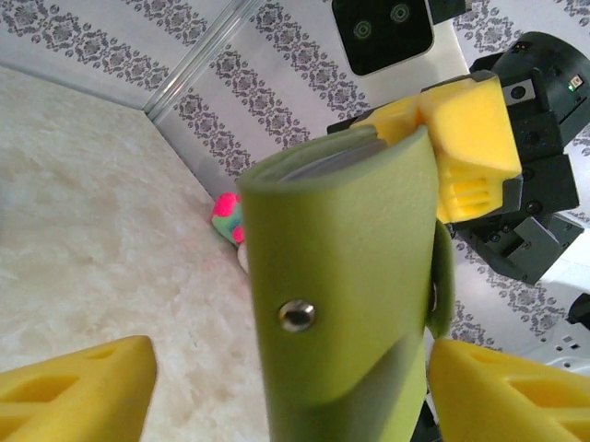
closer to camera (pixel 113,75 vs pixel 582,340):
pixel 582,340
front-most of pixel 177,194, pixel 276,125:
pixel 177,194
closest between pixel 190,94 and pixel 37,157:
pixel 37,157
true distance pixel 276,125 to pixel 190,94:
23.2 centimeters
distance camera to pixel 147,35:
70.1 centimeters
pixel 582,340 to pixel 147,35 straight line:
83.3 centimeters
